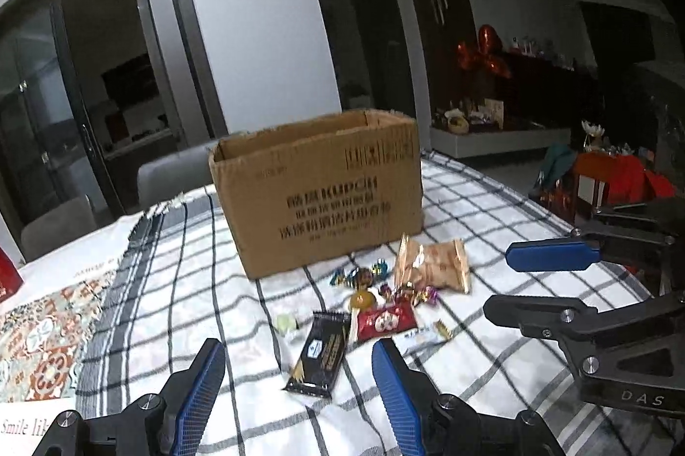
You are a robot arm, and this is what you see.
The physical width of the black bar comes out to 38 mm.
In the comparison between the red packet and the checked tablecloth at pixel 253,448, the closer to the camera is the checked tablecloth.
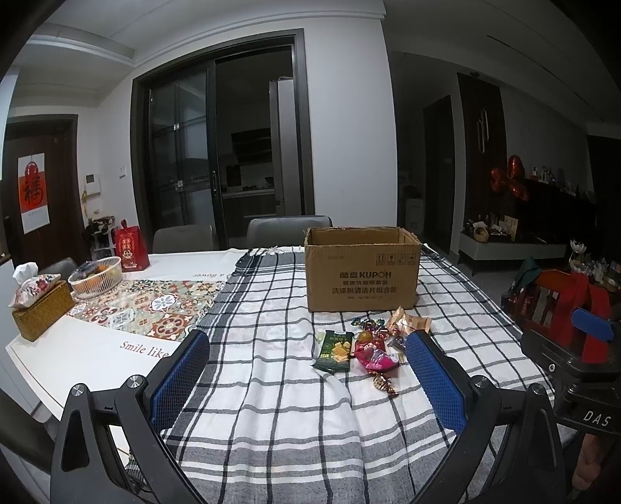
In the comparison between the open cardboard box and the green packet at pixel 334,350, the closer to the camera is the green packet.
